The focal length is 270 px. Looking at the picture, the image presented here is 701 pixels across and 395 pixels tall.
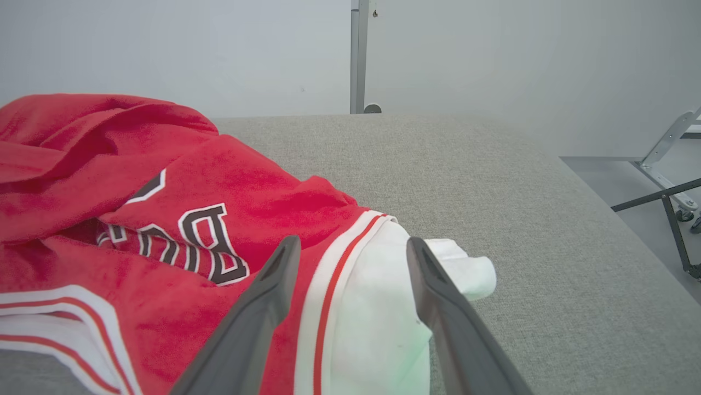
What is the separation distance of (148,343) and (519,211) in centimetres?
28.2

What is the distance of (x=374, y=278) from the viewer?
13.6 cm

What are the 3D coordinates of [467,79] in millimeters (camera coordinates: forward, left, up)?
(620, -277, 273)

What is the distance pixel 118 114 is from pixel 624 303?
37.5 cm

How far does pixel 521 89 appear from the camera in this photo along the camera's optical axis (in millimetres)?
636

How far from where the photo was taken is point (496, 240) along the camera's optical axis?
0.21m

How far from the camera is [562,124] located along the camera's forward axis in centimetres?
70.8

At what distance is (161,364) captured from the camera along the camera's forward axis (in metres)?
0.12

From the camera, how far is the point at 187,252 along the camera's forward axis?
164 millimetres

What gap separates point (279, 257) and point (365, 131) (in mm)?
270

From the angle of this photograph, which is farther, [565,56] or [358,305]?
[565,56]

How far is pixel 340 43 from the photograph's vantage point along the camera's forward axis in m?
0.51

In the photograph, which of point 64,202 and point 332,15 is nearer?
point 64,202

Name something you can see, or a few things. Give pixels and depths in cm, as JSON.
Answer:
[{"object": "sleeve", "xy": [373, 307], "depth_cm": 13.0}]

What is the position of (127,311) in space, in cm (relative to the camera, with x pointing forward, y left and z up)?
(12.9, 10.9, -5.6)

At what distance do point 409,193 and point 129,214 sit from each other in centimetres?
20.7

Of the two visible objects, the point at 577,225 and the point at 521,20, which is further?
the point at 521,20

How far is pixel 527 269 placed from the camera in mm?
196
